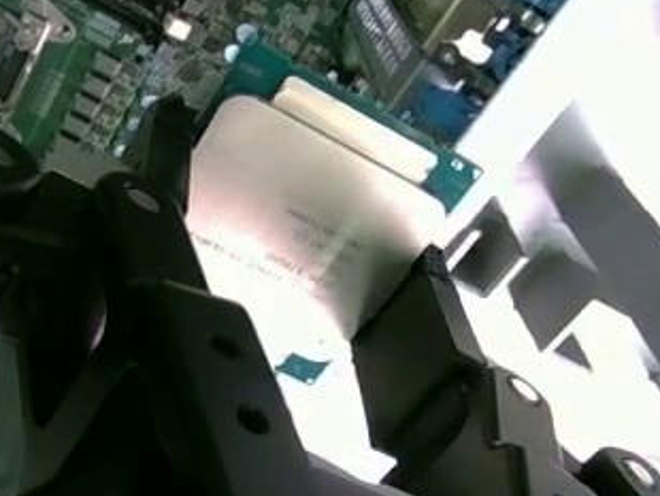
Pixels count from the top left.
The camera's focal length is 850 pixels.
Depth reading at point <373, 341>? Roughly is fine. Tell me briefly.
15 centimeters.
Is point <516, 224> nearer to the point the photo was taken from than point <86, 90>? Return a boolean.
False
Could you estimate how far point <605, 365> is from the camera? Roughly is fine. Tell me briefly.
Looks like 48 centimeters.
